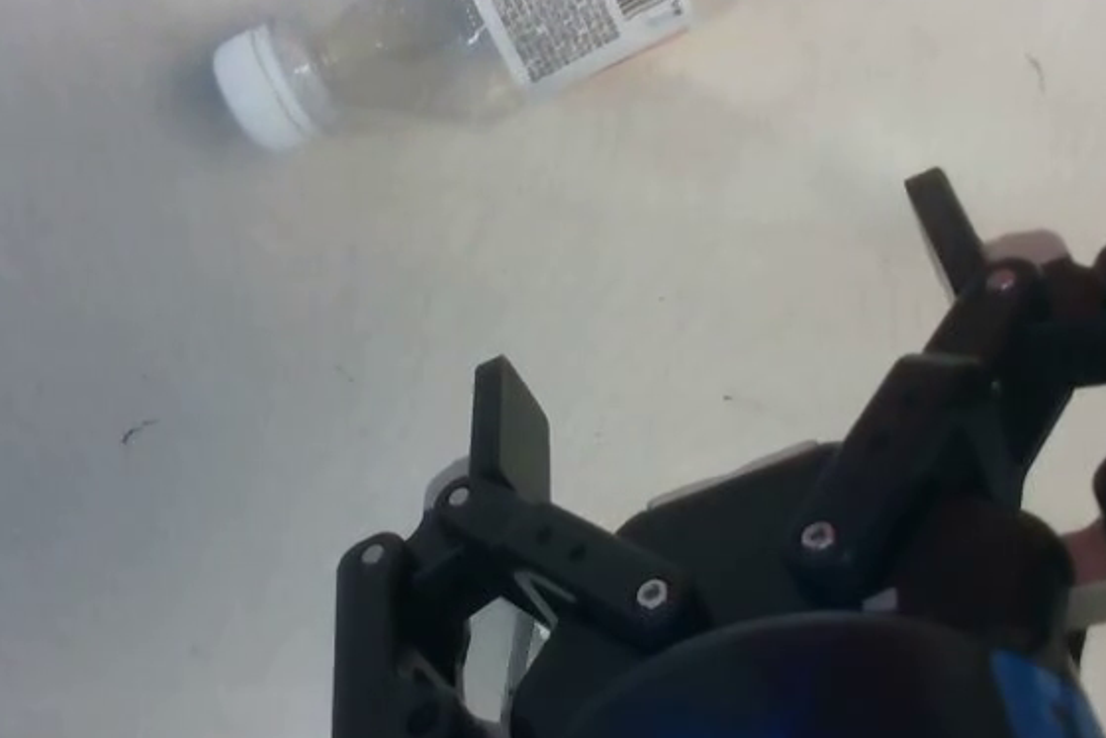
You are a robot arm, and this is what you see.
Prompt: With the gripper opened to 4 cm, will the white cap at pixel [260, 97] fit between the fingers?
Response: Yes

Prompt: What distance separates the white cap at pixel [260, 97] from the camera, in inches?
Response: ~12.6 in

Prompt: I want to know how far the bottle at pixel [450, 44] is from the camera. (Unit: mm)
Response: ~364 mm

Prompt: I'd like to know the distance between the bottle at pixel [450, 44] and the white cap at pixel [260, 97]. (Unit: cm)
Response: ~7.0 cm

